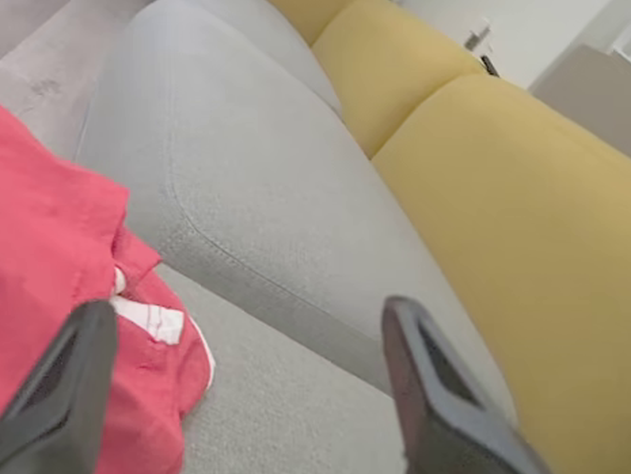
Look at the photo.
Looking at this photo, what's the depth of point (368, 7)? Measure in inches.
98.6
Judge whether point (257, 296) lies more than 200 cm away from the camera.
nope
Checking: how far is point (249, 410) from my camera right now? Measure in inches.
13.3
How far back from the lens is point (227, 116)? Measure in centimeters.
88.0
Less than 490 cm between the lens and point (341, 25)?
yep
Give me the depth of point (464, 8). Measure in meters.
2.622
